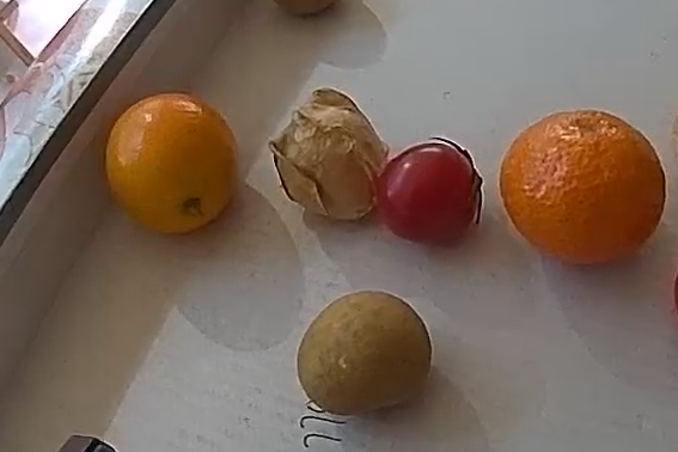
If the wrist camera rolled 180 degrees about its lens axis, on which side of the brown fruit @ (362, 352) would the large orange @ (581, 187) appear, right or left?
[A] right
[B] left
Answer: [B]
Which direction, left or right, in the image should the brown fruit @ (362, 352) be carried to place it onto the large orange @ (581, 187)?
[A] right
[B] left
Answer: [A]
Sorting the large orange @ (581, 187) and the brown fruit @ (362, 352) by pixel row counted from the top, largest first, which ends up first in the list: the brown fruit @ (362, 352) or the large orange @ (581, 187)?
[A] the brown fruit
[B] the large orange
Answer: [A]
